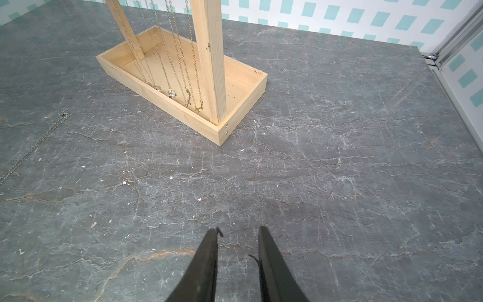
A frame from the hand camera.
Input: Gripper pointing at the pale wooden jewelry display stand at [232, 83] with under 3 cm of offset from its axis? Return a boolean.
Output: false
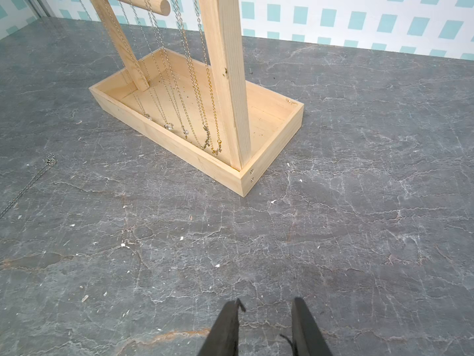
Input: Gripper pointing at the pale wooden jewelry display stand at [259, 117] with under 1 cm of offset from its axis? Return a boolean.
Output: false
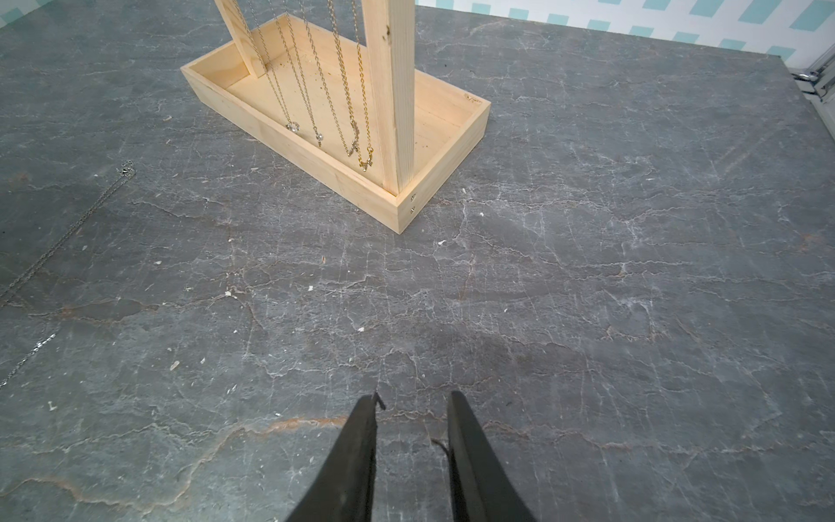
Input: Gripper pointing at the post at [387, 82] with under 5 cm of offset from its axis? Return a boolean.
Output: false
